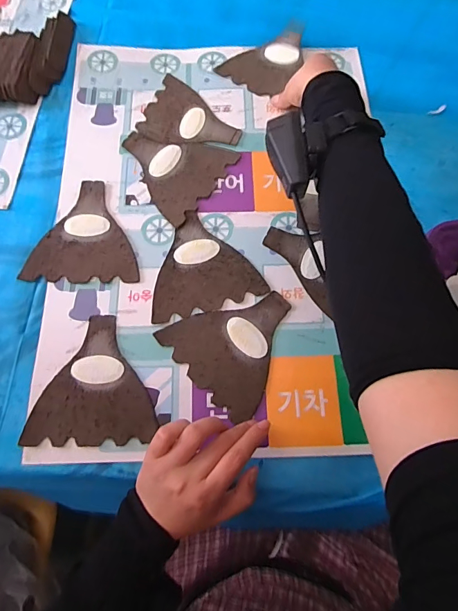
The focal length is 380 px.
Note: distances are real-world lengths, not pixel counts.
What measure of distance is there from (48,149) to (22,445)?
0.342 metres

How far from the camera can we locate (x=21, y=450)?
0.357 metres

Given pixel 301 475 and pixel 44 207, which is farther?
pixel 44 207

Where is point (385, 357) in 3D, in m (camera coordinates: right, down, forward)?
(0.106, 0.035, 0.262)

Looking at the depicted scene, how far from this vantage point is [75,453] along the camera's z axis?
0.357 m

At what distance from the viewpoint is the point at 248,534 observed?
1.617 feet

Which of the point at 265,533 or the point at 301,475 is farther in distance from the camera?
the point at 265,533

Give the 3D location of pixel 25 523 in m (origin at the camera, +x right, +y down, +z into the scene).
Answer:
(-0.328, 0.352, 0.621)

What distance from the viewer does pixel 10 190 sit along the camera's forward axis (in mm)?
455

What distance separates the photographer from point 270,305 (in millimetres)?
408

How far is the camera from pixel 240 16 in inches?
22.06

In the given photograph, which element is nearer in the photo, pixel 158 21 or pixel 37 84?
pixel 37 84

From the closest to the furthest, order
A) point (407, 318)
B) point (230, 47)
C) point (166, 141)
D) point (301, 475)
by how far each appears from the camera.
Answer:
point (407, 318) < point (301, 475) < point (166, 141) < point (230, 47)

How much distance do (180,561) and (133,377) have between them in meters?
0.272

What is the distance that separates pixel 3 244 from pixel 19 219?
1.35 inches

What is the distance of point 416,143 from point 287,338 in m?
0.303

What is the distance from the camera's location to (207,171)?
463mm

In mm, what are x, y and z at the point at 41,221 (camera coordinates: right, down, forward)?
(-214, -96, 439)

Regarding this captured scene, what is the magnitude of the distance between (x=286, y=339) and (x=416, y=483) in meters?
0.213

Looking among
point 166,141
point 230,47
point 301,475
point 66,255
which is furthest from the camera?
point 230,47

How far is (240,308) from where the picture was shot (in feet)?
1.333

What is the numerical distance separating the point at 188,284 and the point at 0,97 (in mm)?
347

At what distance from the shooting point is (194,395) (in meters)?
0.376
